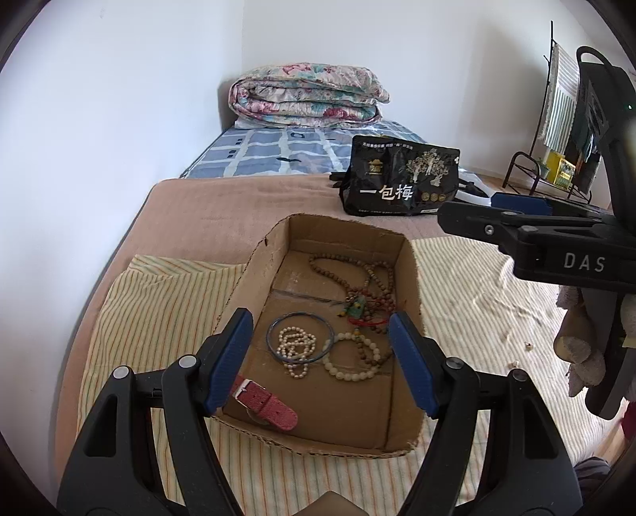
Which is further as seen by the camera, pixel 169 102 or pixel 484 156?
pixel 484 156

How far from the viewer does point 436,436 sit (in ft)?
0.15

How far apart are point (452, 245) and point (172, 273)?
45.9cm

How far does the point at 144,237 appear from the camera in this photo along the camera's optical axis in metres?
0.35

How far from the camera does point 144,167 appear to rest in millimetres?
415

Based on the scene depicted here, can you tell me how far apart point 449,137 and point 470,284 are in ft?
5.77

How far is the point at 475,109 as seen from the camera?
1.41m

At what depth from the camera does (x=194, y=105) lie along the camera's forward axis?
63.1 centimetres

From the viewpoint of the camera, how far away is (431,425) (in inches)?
6.96

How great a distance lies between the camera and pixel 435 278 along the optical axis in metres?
0.33

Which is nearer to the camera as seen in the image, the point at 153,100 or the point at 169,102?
the point at 153,100

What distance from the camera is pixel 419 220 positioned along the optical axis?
459 mm

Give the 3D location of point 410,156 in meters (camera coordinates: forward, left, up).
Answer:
(0.403, -0.167, 0.171)

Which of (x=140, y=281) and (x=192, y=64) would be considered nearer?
(x=140, y=281)

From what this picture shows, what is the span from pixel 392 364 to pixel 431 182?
0.36 meters

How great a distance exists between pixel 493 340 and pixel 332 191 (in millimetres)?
413

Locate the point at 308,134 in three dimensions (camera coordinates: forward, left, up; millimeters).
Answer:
(928, 44, 473)

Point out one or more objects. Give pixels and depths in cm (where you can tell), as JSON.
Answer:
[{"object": "folded floral quilt", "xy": [306, 95], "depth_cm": 94.5}, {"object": "shallow brown cardboard box", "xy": [278, 242], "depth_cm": 31.0}, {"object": "small green pendant", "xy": [355, 307], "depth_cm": 26.8}, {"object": "thin dark-blue bangle", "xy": [272, 326]}, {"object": "plain tan blanket", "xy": [223, 206], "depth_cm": 44.3}, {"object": "silver buckle", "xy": [242, 388], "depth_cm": 15.0}]
